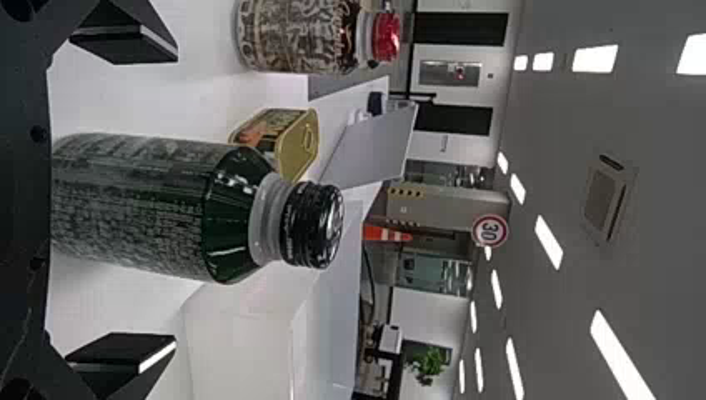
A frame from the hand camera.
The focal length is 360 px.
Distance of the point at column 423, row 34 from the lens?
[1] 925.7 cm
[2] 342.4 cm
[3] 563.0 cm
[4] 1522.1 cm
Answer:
1
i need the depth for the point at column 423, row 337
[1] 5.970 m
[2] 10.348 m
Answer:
2
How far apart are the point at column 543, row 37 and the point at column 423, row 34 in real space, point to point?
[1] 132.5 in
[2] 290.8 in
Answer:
1
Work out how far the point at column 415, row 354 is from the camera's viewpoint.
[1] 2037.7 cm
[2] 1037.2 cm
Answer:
2
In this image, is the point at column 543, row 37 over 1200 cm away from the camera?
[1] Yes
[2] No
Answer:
2
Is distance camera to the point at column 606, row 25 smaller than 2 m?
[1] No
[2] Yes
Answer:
1
